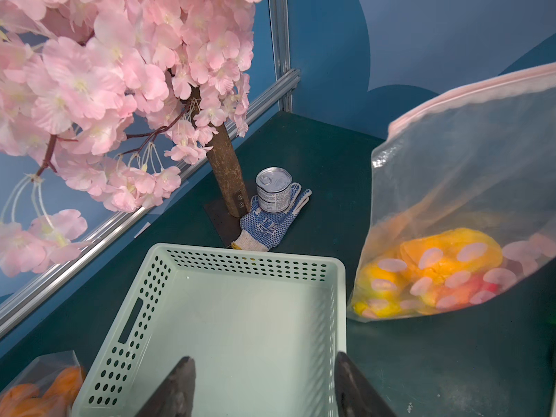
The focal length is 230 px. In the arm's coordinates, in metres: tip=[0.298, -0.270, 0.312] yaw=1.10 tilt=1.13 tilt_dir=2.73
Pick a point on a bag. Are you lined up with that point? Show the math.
Bag: at (473, 162)
Spot straight below the gripper: (292, 402)
Offset right in the image ≈ 0.152 m
Offset up in the image ≈ 0.116 m
Image right, in the arm's axes = (cos(yaw), sin(yaw)) = (cos(1.10), sin(1.10)) = (0.454, 0.891)
Image up, in the arm's axes = (-sin(yaw), cos(yaw)) = (-0.891, 0.454)
Move = offset right * image right + offset up * image up = 0.152 * (0.454, 0.891) + 0.116 * (-0.891, 0.454) = (-0.034, 0.188) m
Goal = tip + move = (0.298, -0.270) + (-0.034, 0.188) = (0.264, -0.082) m
Length of the move = sqrt((-0.034)^2 + 0.188^2) = 0.191 m
Lined up (within 0.02 m)? 0.191 >= 0.02, so no
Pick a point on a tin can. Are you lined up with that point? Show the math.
Tin can: at (274, 191)
Spot straight below the gripper: (292, 402)
Offset right in the image ≈ -0.006 m
Offset up in the image ≈ 0.316 m
Image right, in the arm's axes = (cos(yaw), sin(yaw)) = (cos(1.10), sin(1.10)) = (0.454, 0.891)
Image up, in the arm's axes = (-sin(yaw), cos(yaw)) = (-0.891, 0.454)
Move = offset right * image right + offset up * image up = -0.006 * (0.454, 0.891) + 0.316 * (-0.891, 0.454) = (-0.284, 0.138) m
Goal = tip + move = (0.298, -0.270) + (-0.284, 0.138) = (0.014, -0.132) m
Length of the move = sqrt((-0.284)^2 + 0.138^2) = 0.316 m
Lined up (within 0.02 m)? 0.316 >= 0.02, so no
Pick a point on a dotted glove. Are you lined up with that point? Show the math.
Dotted glove: at (268, 223)
Spot straight below the gripper: (292, 402)
Offset right in the image ≈ -0.023 m
Offset up in the image ≈ 0.284 m
Image right, in the arm's axes = (cos(yaw), sin(yaw)) = (cos(1.10), sin(1.10)) = (0.454, 0.891)
Image up, in the arm's axes = (-sin(yaw), cos(yaw)) = (-0.891, 0.454)
Move = offset right * image right + offset up * image up = -0.023 * (0.454, 0.891) + 0.284 * (-0.891, 0.454) = (-0.263, 0.108) m
Goal = tip + move = (0.298, -0.270) + (-0.263, 0.108) = (0.035, -0.162) m
Length of the move = sqrt((-0.263)^2 + 0.108^2) = 0.284 m
Lined up (within 0.02 m)? 0.284 >= 0.02, so no
